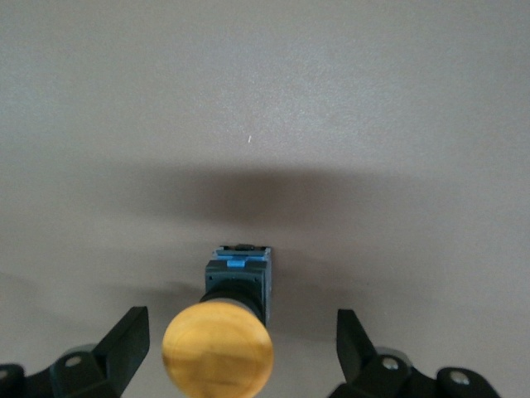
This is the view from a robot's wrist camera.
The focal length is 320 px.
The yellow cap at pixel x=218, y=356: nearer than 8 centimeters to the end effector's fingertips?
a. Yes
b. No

a

